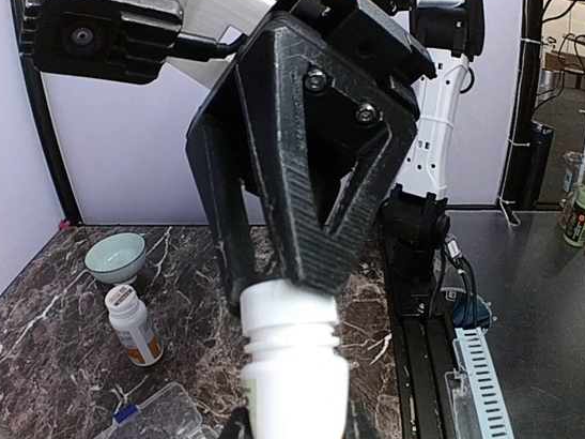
Q1. Find the depth of the surface at (389, 34). Use centimetres. No need to be exact. Tell me briefly.
A1. Approximately 11 centimeters.

Q2. Distance, the surface at (480, 38) to the surface at (288, 11) (centimetres)? No need to be exact. Tell me briefly.
A2. 37 centimeters

Q3. Tell me the distance from the camera to the surface at (575, 405). Use centimetres. No need to be exact. Tell me briefly.
A3. 31 centimeters.

Q4. camera distance: the surface at (322, 346) less than the surface at (211, 23)? Return a boolean.
A4. True

Q5. How do the surface at (480, 38) and the surface at (4, 157) compare, which is closer to the camera? Tell me briefly.
A5. Going with the surface at (480, 38).

Q6. Where along the depth axis is the surface at (288, 11), counting from the camera (centimetres)? No need to be exact. Answer in a sentence.
A6. I'd estimate 12 centimeters.

Q7. Now find how far the surface at (322, 346) is from the surface at (575, 405). Use centimetres. No need to be exact. Answer in a sentence.
A7. I get 45 centimeters.

